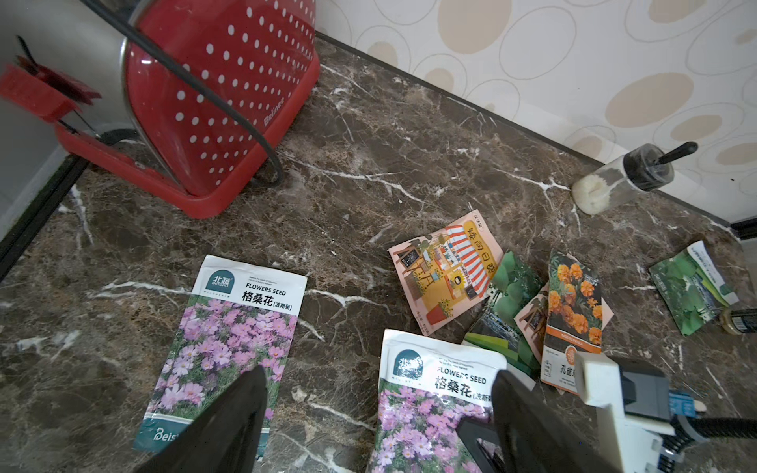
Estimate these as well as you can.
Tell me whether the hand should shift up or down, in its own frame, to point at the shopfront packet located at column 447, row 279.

Down.

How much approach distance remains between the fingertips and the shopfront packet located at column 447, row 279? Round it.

9 inches.

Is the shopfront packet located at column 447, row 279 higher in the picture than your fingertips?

Yes.

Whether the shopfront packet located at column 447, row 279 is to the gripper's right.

Yes.

